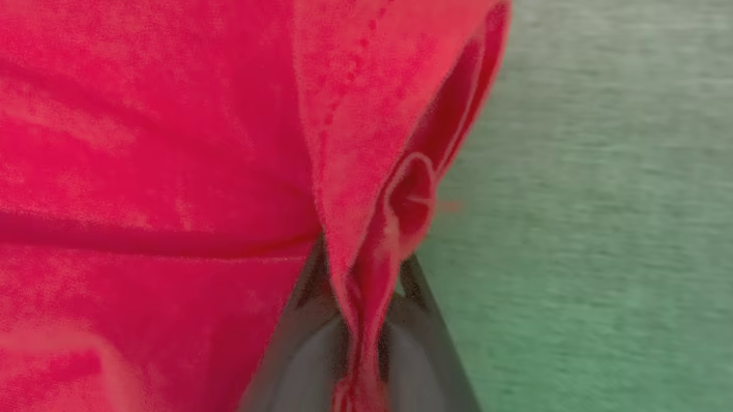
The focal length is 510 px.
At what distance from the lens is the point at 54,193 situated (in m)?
0.102

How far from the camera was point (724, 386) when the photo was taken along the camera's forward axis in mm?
95

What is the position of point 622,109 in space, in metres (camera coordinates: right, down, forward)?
(0.044, -0.016, 0.087)

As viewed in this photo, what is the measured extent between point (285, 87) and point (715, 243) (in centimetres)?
7.9

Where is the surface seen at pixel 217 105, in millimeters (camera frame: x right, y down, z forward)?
(-27, -18, 92)

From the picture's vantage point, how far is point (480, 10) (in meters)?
0.076

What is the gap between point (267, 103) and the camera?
0.090 m

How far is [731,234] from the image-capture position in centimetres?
8.9

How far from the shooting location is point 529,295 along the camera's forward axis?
0.097 meters

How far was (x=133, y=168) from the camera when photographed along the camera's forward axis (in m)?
0.098

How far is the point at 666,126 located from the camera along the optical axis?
8.6cm

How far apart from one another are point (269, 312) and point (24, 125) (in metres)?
0.061

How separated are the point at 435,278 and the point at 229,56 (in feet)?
0.183

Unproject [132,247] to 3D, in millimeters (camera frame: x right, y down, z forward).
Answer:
(-46, 8, 103)

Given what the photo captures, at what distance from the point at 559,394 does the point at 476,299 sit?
0.92 inches

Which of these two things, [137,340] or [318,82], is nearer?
[318,82]

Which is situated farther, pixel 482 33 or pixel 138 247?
pixel 138 247

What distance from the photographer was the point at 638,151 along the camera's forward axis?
88 mm

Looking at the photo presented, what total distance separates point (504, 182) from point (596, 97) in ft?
0.070
